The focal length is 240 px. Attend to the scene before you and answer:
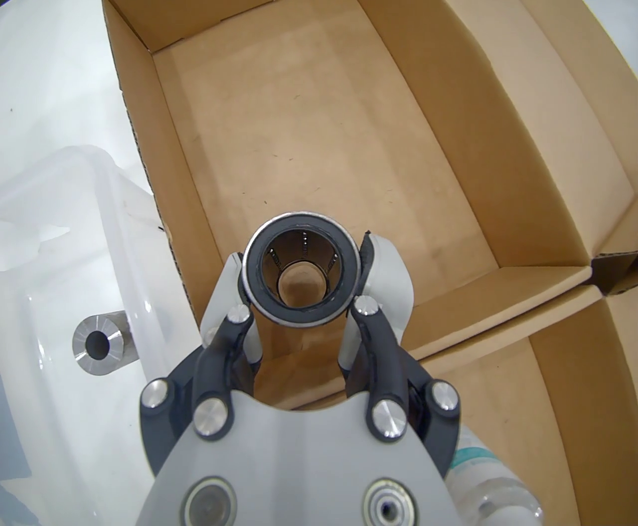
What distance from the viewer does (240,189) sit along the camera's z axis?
0.642 feet

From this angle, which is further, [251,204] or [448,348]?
[251,204]

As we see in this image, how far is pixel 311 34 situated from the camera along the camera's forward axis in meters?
0.205

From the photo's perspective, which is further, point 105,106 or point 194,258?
point 105,106

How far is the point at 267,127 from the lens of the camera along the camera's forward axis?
7.86 inches

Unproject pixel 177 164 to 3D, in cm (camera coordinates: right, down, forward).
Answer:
(-9.9, -6.8, 17.8)

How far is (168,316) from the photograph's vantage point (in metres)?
0.187

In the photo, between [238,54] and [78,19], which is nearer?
[238,54]

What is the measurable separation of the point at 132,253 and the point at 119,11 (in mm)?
220

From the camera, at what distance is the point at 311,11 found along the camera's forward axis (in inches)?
8.16

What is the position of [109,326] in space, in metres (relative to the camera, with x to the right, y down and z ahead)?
(-0.122, 0.044, 0.143)

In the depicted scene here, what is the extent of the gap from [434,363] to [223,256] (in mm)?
160

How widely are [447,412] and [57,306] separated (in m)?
0.291

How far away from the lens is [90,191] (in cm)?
13.1

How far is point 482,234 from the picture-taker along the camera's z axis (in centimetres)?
18.1

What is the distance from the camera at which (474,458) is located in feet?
0.331

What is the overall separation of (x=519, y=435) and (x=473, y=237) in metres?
0.159
